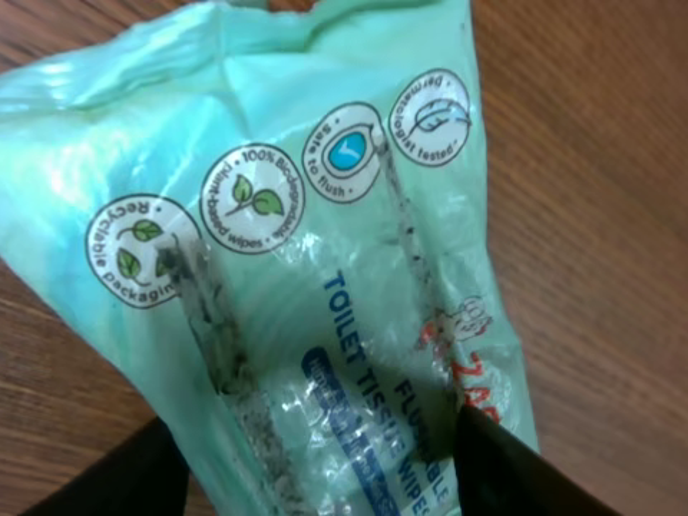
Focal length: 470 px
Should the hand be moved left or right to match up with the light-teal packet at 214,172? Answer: left
